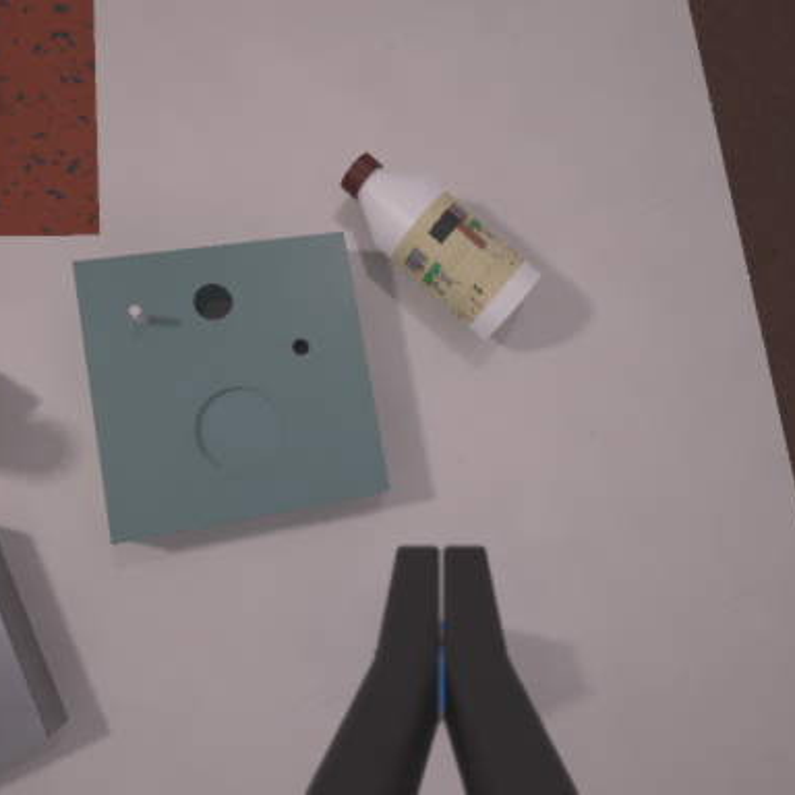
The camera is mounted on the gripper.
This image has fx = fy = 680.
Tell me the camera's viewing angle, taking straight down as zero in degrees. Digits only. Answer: 11
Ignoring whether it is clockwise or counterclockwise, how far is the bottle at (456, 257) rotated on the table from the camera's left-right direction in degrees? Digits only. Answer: 40
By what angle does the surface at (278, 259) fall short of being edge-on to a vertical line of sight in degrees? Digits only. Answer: 90
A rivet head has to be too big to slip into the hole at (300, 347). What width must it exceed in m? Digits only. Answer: 0.01
